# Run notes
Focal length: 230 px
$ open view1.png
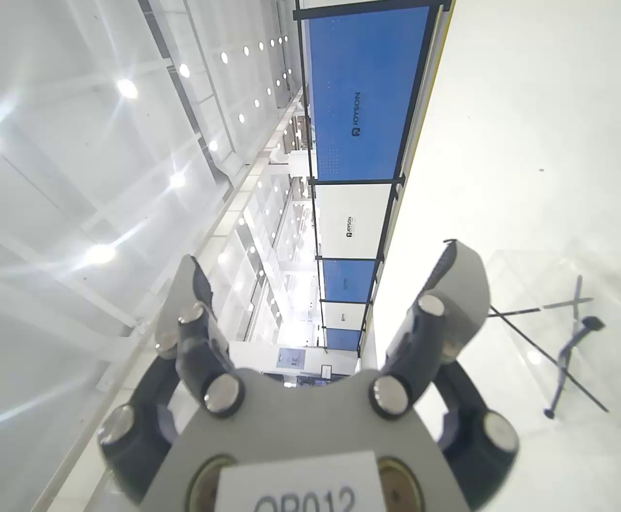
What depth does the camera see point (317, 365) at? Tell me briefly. Looks like 5.19 meters.
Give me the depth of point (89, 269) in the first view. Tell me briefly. Somewhere near 3.26 meters.
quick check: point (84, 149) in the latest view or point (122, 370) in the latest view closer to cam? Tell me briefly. Point (84, 149) in the latest view.
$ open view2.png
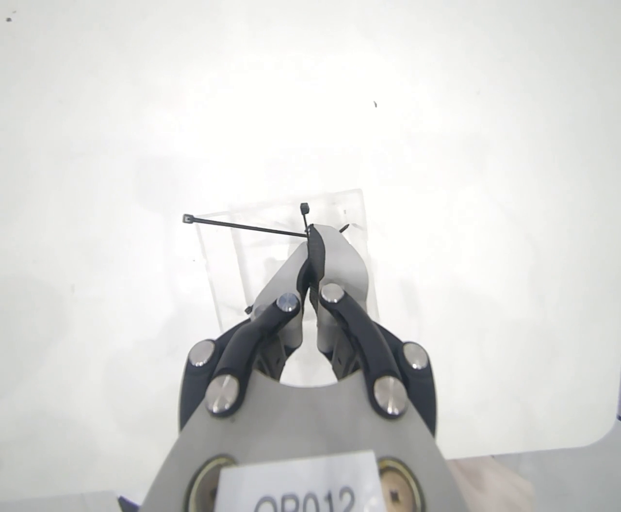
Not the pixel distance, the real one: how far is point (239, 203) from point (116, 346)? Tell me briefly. Close to 0.15 meters.
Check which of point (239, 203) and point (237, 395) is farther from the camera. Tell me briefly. Point (239, 203) is the farther one.
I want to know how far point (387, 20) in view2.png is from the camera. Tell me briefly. 0.14 meters.
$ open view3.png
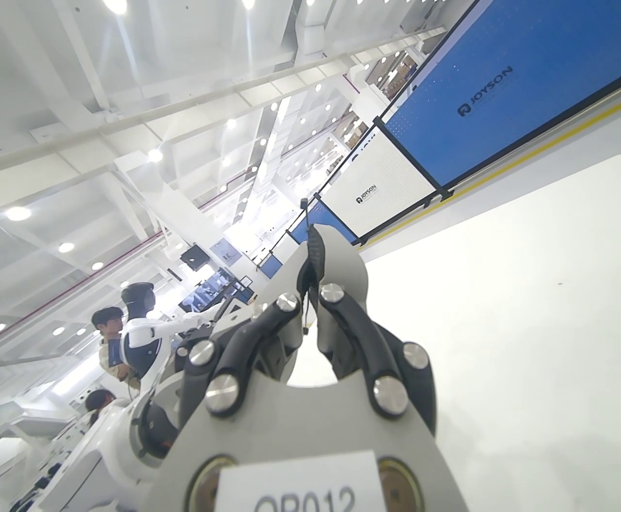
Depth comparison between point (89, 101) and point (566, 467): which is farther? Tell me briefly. It's point (89, 101).
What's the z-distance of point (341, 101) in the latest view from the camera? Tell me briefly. Roughly 8.62 meters.
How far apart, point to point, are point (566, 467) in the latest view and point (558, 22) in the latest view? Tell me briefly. Approximately 2.32 meters.
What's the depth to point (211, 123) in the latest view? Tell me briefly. The camera is 5.67 meters from point (211, 123) in the latest view.
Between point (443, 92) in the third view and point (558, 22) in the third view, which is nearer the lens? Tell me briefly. Point (558, 22) in the third view is the nearer one.
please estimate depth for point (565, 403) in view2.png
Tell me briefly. 0.19 meters, roughly.
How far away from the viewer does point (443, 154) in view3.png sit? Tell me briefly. Close to 2.13 meters.
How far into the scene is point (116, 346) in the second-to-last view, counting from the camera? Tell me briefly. It's 0.17 meters away.
